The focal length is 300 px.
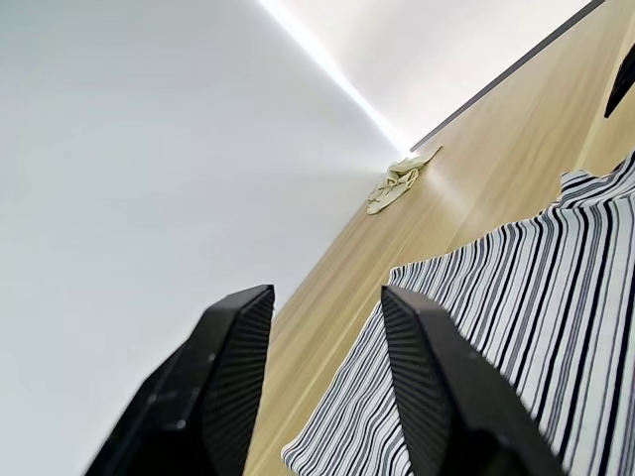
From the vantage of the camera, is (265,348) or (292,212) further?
(292,212)

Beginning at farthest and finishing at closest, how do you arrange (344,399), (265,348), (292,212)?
1. (292,212)
2. (344,399)
3. (265,348)

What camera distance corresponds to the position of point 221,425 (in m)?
0.06

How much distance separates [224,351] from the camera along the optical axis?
64mm

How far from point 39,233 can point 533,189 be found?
0.82 m

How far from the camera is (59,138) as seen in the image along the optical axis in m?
0.61

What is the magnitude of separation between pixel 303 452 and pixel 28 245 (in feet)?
2.10

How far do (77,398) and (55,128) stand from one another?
0.54 metres

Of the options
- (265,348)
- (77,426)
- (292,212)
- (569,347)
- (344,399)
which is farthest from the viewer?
(292,212)

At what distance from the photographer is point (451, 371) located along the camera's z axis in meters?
0.06

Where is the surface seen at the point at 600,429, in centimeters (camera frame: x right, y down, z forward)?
(13.6, 8.4, 14.3)

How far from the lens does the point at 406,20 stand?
0.73 meters

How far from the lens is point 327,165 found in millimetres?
858

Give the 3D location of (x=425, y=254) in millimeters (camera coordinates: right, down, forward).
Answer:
(141, -4, 407)

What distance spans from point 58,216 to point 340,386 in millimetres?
641

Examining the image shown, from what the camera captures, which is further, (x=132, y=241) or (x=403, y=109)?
(x=403, y=109)

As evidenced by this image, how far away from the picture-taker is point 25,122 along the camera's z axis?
1.947 feet

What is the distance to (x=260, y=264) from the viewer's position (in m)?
0.76

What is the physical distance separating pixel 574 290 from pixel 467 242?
15.0 centimetres

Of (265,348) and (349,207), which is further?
(349,207)

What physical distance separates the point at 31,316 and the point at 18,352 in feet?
0.21

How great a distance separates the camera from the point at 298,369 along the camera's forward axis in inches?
19.21

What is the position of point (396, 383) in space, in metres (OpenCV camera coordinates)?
(0.022, 0.037, 0.087)
